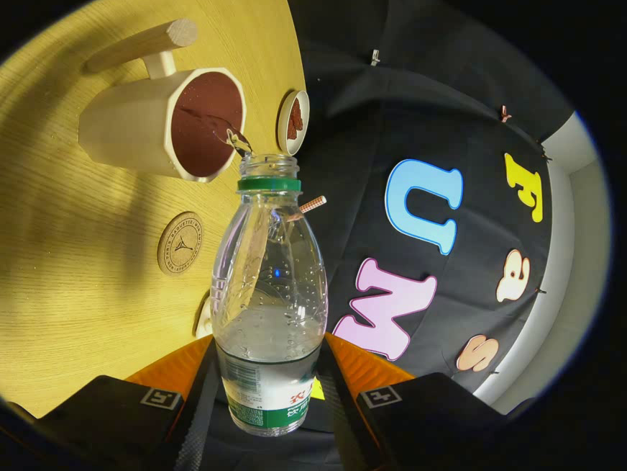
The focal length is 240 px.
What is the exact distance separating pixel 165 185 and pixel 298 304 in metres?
0.210

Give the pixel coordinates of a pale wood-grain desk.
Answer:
(42,258)

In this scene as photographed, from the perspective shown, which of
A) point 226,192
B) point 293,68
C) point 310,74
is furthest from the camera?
point 310,74

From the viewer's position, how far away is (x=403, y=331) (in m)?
0.669

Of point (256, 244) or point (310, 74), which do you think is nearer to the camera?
point (256, 244)

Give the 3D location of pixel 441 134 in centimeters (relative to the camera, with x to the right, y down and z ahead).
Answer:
(52.9, -44.6, 74.9)

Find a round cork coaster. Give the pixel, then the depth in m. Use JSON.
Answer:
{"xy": [180, 243], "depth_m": 0.250}

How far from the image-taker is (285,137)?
1.698 feet

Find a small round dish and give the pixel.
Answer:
[293, 122]

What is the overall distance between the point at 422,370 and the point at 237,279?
2.896ft

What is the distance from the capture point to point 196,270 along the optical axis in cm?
30.1

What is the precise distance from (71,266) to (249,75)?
43.5cm

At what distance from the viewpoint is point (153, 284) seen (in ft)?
0.710

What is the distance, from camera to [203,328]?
34.0 cm

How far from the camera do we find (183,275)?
272 mm

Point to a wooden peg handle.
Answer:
(140, 47)

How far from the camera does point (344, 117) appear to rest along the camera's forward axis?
779mm

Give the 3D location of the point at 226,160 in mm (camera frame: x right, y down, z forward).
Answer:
(-57, -60, 146)

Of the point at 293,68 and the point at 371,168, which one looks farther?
the point at 371,168

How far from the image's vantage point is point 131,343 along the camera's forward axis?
0.184 m
